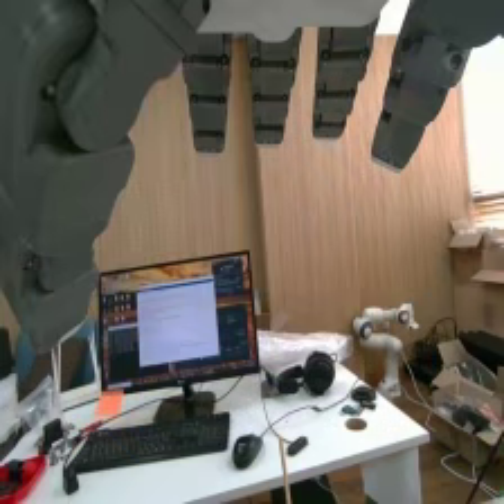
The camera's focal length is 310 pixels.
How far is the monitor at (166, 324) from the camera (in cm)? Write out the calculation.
Actual span ~ 52.0 cm
Edges: (100, 332), (252, 314)
Span in the image = sqrt((252 - 100)**2 + (332 - 314)**2) = 153 px
Distance from the camera = focal length * actual span / span in the image = 310 * 52.0 / 153 = 105.4 cm
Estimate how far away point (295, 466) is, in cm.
73.5
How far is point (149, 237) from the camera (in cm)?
260.2
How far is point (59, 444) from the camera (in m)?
0.931
